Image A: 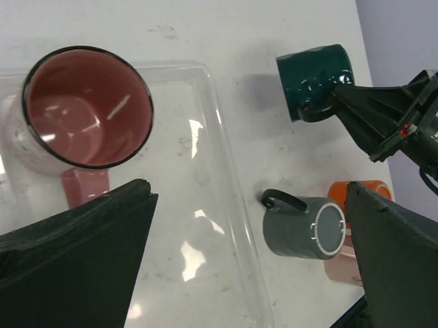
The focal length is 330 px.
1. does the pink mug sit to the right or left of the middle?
Left.
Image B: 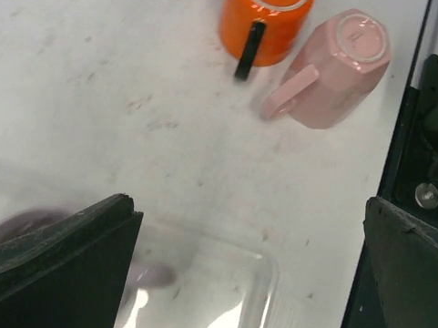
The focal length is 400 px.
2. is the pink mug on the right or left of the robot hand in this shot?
Right.
